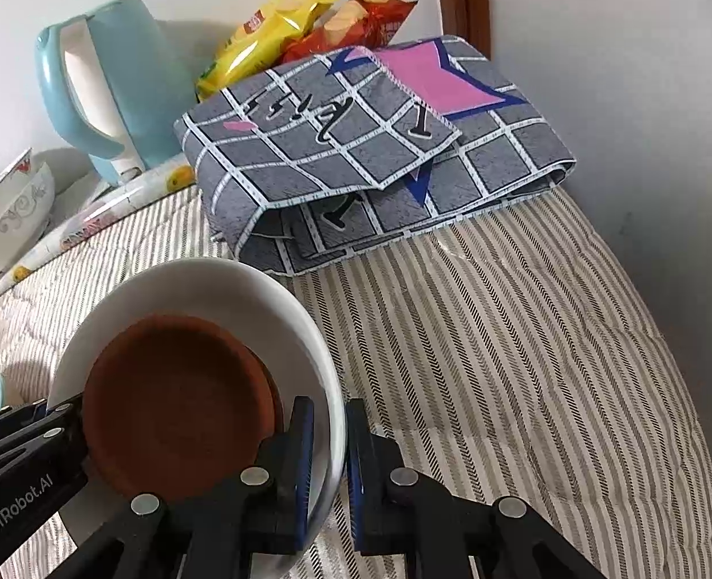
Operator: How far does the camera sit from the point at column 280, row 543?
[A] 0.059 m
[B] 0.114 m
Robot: [A] 0.059 m
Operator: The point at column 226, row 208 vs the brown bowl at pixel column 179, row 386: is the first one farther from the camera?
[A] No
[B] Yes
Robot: [B] Yes
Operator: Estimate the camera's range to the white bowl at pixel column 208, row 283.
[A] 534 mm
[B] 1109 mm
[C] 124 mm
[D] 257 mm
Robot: [C] 124 mm
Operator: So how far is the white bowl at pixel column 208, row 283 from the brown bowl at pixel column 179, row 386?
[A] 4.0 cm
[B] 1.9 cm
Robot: [A] 4.0 cm
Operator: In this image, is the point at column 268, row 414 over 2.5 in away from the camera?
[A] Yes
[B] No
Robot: [A] Yes
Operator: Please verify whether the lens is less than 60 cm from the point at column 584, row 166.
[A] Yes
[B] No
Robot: [A] Yes
